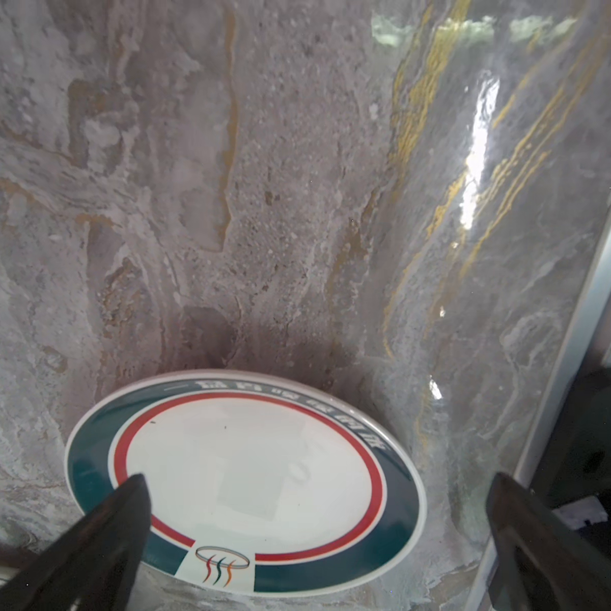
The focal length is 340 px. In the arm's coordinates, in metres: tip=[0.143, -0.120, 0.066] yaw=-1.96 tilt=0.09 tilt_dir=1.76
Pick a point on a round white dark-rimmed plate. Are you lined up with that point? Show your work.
Round white dark-rimmed plate: pixel (288, 495)
Where the gripper would land: (324, 350)
Gap right in the picture ≈ -0.019 m
Gap up in the picture ≈ -0.093 m
Picture right, in the arm's axes = (cos(yaw), sin(yaw)) = (cos(-1.96), sin(-1.96)) = (-0.379, -0.925)
Picture up, in the arm's axes = (-sin(yaw), cos(yaw)) = (0.925, -0.379)
Move = gap right × picture right + gap up × picture up = -0.019 × (-0.379, -0.925) + (-0.093) × (0.925, -0.379) = (-0.079, 0.053) m
Target = tip + move = (0.143, -0.120) + (-0.079, 0.053) = (0.064, -0.067) m
Distance to move = √((-0.079)² + 0.053²) = 0.095 m
Lined up (within 0.02 m)? 0.095 ≥ 0.02, so no
